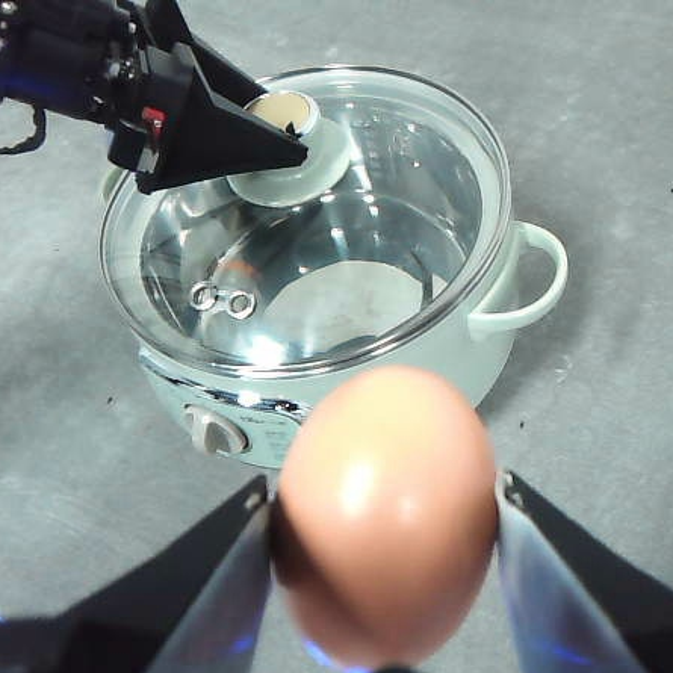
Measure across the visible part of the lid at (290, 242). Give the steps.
Physical size ≈ 23.2 cm
Endpoints: (146, 341), (478, 114)
Apparent size = √((478 - 146)² + (341 - 114)²) = 402 px
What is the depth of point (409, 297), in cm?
49.9
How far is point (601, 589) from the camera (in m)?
0.09
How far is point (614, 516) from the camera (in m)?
0.41
